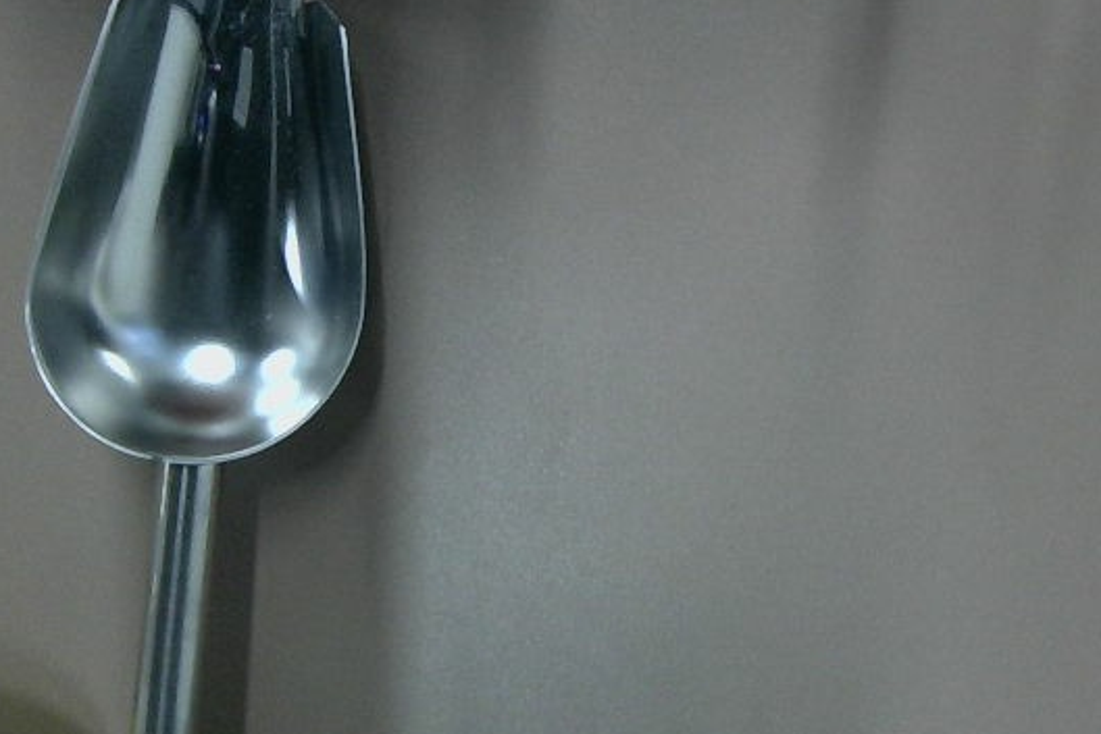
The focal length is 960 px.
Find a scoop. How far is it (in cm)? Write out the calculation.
Location: (196, 294)
Opposite edges: (27, 325), (319, 405)
Apparent span = √((319 - 27)² + (405 - 325)²) = 303 px
True span ≈ 8.4 cm
Distance = focal length × true span / apparent span = 960 × 8.4 / 303 = 26.6 cm
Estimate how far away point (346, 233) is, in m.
0.296
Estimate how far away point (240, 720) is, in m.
0.338
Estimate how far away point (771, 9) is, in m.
0.309
